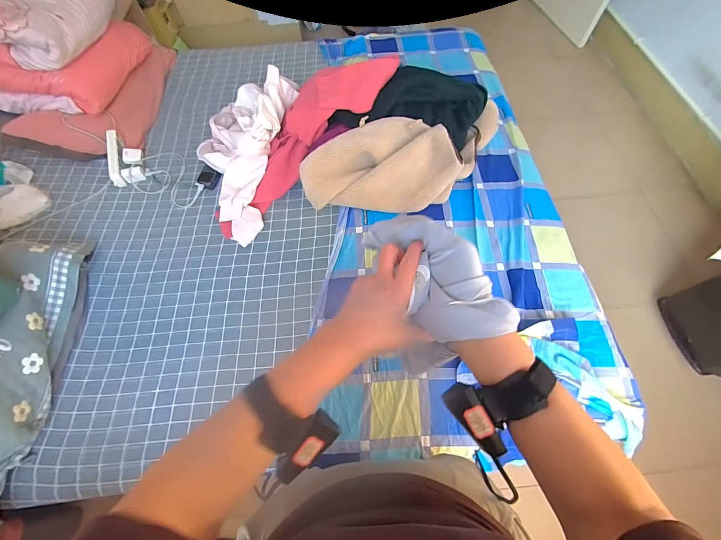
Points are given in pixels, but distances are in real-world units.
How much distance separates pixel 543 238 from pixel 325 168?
693mm

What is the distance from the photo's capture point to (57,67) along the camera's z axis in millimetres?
1043

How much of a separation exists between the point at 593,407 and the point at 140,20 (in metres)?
2.760

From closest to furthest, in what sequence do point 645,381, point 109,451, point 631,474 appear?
point 631,474, point 109,451, point 645,381

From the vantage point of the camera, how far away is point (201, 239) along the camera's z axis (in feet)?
3.285

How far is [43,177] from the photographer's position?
115.6 cm

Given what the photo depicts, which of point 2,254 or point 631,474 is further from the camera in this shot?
point 2,254

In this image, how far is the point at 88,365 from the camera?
0.839 metres

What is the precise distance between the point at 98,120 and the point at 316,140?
2.817 ft

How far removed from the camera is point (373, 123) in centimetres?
94.6

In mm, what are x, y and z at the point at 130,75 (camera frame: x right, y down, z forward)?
(-936, -790, 1266)

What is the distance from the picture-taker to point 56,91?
1124 mm

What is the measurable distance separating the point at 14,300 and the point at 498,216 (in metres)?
1.346

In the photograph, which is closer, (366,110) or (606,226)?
(366,110)

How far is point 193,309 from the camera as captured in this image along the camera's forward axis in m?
0.899

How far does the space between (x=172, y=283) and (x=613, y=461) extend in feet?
3.406

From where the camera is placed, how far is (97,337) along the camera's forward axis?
34.89 inches

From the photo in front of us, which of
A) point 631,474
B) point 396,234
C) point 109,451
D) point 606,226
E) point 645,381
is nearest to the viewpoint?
point 631,474

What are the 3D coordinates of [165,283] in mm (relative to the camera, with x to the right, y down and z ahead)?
(-585, 41, 936)

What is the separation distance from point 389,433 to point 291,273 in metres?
0.511

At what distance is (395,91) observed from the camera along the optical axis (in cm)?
94.7

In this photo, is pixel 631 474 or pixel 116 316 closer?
pixel 631 474

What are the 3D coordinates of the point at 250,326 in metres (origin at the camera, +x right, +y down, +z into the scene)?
(-0.308, 0.158, 0.874)
